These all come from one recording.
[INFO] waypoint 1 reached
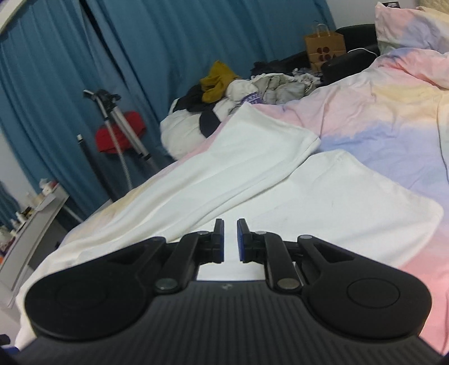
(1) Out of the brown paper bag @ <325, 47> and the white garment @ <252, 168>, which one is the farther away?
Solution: brown paper bag
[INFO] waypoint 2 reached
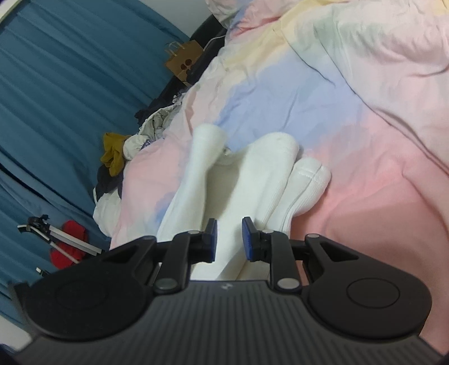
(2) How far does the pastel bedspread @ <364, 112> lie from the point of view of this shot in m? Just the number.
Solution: 0.18
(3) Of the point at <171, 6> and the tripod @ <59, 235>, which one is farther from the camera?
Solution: point at <171, 6>
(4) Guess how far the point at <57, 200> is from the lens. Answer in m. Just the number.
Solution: 1.14
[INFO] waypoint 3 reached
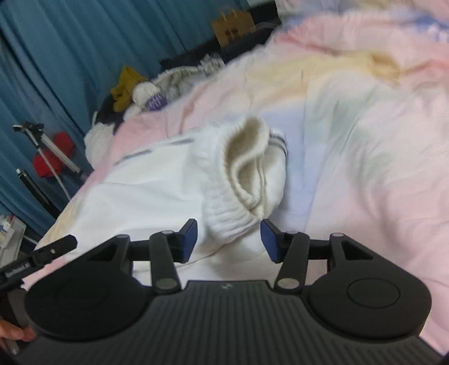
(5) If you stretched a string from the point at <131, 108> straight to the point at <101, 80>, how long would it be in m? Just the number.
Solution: 0.54
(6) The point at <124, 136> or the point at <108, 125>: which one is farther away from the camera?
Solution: point at <108, 125>
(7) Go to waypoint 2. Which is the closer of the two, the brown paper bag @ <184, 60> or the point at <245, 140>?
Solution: point at <245, 140>
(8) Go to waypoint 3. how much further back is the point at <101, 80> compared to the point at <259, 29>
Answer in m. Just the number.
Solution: 0.36
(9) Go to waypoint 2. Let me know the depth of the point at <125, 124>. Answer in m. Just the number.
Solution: 1.42
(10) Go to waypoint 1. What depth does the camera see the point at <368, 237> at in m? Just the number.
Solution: 0.20
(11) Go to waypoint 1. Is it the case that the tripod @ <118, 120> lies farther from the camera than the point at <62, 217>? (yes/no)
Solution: no
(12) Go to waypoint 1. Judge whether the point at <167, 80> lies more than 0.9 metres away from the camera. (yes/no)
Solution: yes
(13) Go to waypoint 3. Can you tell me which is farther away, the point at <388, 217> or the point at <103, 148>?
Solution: point at <103, 148>
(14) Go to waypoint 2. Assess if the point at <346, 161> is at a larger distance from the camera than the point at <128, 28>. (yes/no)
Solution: no
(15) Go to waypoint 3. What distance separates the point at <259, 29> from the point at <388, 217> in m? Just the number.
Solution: 1.06
